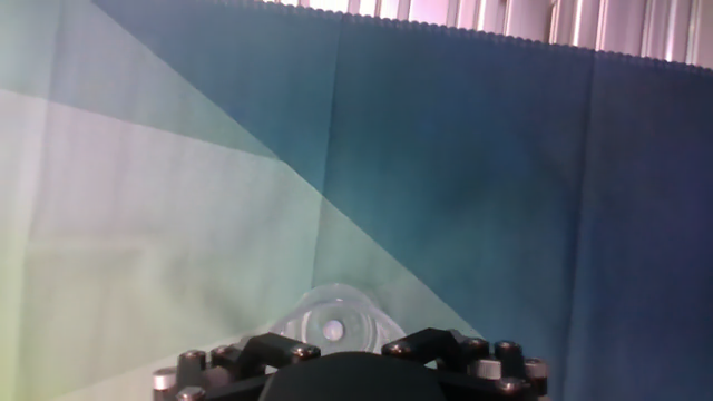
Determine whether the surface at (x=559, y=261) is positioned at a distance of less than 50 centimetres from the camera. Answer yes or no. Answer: yes
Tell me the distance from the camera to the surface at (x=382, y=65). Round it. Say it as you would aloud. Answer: thirty-eight centimetres
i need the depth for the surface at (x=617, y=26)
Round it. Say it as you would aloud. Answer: forty centimetres
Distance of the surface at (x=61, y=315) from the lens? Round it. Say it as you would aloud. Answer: thirty-six centimetres
